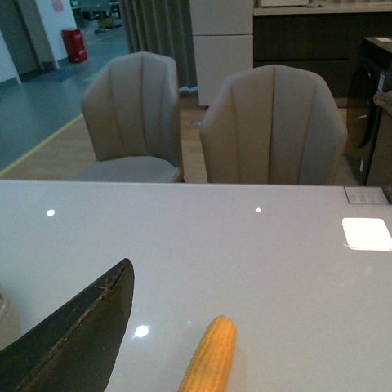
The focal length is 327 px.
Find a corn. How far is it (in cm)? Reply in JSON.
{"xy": [209, 356], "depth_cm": 37.2}
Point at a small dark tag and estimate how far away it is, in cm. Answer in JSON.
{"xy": [375, 195], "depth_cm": 78.5}
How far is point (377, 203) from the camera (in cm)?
75.7
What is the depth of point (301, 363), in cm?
42.7
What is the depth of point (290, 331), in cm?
46.9
